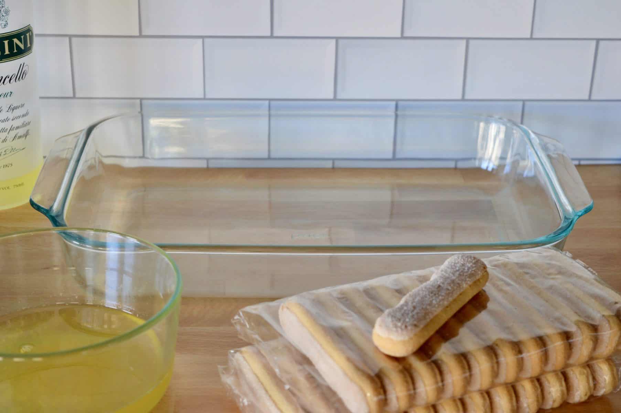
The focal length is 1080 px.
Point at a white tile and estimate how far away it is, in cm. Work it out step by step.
Pixel: (400, 68)
Opposite edges: (338, 70), (462, 68)
Size in pixels = √((462 - 338)² + (70 - 68)²) = 124 px
Actual size ≈ 15.0 cm
Depth = focal length × actual size / size in pixels = 1080 × 15.0 / 124 = 130.6 cm
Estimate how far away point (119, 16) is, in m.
1.251
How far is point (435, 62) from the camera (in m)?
1.299
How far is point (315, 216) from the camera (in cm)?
122.4
